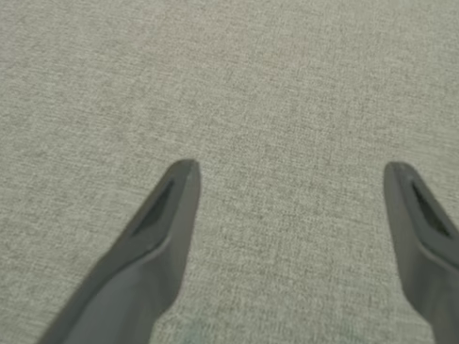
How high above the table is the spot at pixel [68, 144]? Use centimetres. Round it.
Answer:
0 cm
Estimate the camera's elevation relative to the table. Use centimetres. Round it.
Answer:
14 cm
